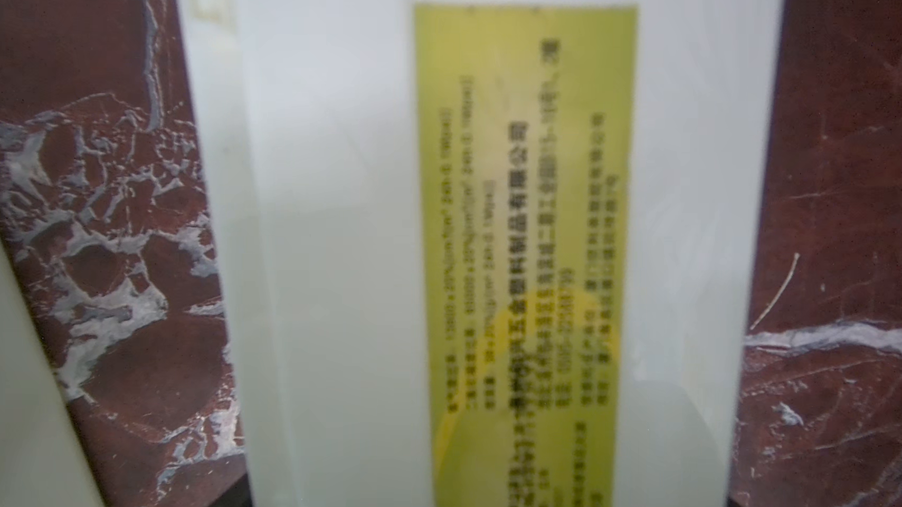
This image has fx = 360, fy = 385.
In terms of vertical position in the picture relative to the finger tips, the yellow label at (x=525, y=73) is further up.
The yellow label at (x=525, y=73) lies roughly 8.8 cm from the fingertips.
